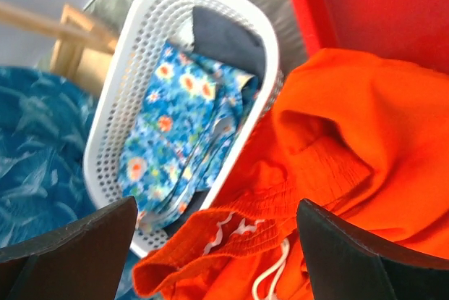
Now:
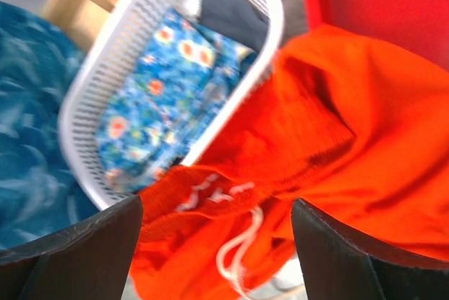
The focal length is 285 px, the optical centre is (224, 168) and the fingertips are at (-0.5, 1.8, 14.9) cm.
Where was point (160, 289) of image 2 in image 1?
out of view
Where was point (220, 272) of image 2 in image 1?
out of view
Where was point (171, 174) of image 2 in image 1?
[193, 219]
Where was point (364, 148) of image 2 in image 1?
[385, 181]
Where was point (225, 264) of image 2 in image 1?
[260, 295]
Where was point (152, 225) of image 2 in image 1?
[184, 268]
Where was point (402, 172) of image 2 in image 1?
[429, 205]
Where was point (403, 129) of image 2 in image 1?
[422, 157]
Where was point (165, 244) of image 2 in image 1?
[200, 277]
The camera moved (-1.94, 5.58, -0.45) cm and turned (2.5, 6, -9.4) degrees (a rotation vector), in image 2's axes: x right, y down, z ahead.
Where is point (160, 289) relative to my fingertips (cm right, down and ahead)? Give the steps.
Match in image 1: out of view, so can't triangulate
Depth by eye: about 35.1 cm
Right of the camera = (x - centre x) * depth / focal length = (160 - 224) * 35.1 / 285 = -7.9 cm
Down from the camera = (y - centre y) * depth / focal length = (289 - 168) * 35.1 / 285 = 14.9 cm
Offset = (right, down, depth) - fingertips = (-7.9, 14.9, 35.1) - (-0.5, 1.8, 14.9) = (-7.4, 13.1, 20.2) cm
Would the fingertips close on that exact spot? no
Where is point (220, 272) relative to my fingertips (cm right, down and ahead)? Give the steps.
Match in image 1: out of view, so can't triangulate
Depth by eye: about 34.6 cm
Right of the camera = (x - centre x) * depth / focal length = (220 - 224) * 34.6 / 285 = -0.5 cm
Down from the camera = (y - centre y) * depth / focal length = (272 - 168) * 34.6 / 285 = 12.6 cm
Offset = (right, down, depth) - fingertips = (-0.5, 12.6, 34.6) - (-0.5, 1.8, 14.9) = (0.0, 10.8, 19.7) cm
Would the fingertips close on that exact spot? no
